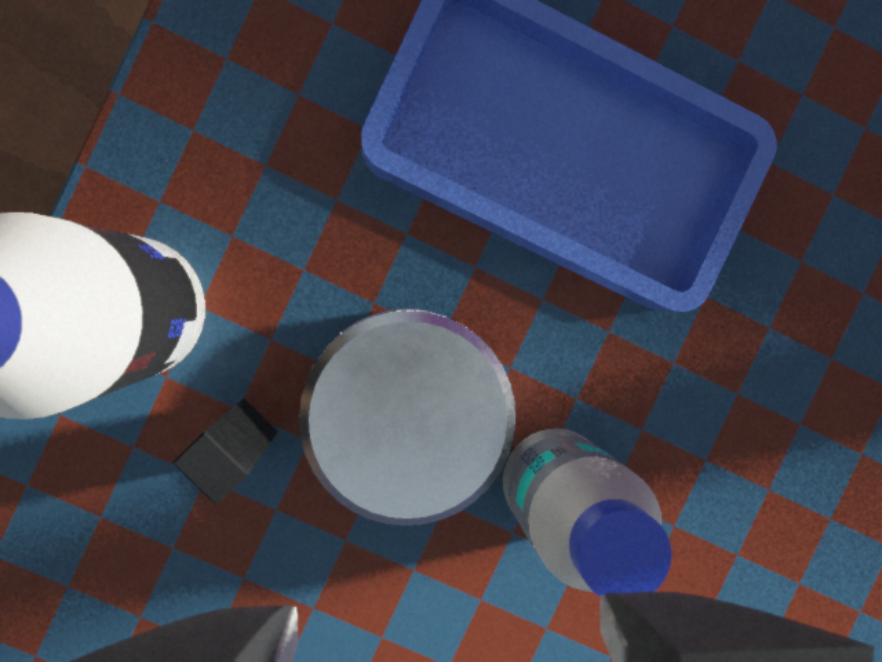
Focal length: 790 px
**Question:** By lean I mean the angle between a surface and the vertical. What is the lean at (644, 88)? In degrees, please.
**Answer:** 2

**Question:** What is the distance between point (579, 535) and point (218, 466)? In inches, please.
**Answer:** 4.7

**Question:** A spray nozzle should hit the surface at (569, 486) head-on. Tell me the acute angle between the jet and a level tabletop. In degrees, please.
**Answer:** 27

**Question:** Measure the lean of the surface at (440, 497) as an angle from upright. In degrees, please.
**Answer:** 90

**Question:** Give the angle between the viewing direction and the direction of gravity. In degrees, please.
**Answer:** 6

